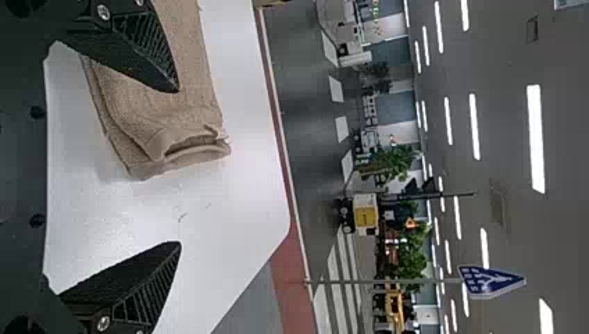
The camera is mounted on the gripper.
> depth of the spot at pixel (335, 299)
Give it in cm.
453.4
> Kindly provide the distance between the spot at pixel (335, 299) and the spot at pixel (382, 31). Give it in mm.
11307
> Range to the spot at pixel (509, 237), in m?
4.737
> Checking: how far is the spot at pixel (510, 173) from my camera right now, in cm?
441.0
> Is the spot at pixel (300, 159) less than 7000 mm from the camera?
yes
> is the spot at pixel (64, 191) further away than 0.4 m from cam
no
